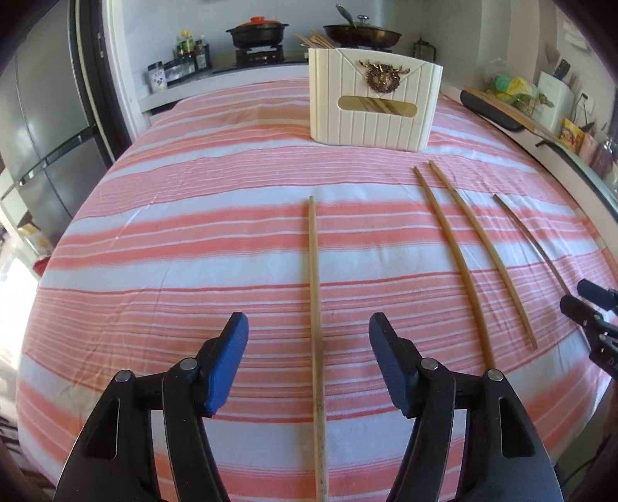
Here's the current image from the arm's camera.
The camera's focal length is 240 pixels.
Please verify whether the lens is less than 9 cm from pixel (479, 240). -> no
